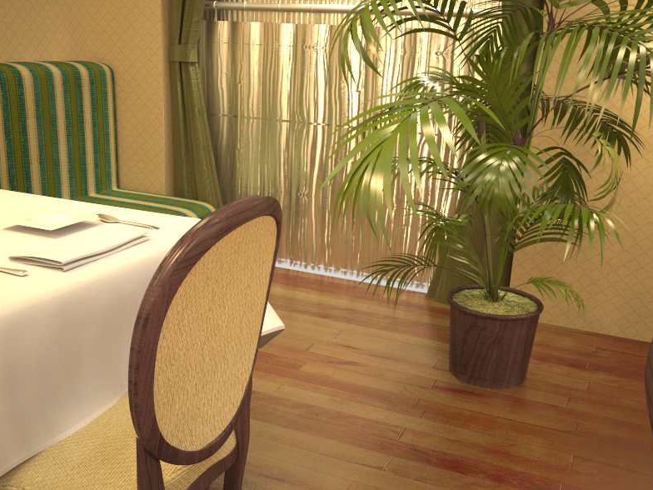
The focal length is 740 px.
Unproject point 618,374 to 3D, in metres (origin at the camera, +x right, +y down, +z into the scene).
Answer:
(1.13, 0.50, 2.86)

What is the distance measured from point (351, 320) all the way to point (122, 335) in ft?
6.15

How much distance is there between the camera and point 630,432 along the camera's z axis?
2.42 meters

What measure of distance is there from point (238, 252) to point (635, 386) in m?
2.08

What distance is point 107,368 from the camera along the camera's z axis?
4.76ft

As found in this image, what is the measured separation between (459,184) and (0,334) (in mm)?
1601

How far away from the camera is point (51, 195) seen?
362cm

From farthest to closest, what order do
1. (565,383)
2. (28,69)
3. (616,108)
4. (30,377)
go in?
(28,69) > (616,108) > (565,383) > (30,377)

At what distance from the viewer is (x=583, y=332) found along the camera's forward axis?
3.27 m

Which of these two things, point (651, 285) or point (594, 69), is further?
point (651, 285)

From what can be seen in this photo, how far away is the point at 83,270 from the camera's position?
1431mm

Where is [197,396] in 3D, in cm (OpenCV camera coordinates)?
(-22, 26, 126)

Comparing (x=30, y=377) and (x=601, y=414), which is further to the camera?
(x=601, y=414)

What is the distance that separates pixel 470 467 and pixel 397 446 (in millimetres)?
229

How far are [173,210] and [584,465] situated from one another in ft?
7.44

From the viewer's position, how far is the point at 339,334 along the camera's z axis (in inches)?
123

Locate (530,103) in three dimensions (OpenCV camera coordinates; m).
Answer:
(0.77, -0.53, 2.82)

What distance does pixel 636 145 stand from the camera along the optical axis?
303 cm

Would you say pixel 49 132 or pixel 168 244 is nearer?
pixel 168 244

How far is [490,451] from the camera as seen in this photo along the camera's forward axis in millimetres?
2275

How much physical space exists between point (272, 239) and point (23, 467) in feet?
1.92

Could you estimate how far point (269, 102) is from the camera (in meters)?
3.83

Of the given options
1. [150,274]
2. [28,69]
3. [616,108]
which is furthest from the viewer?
[28,69]
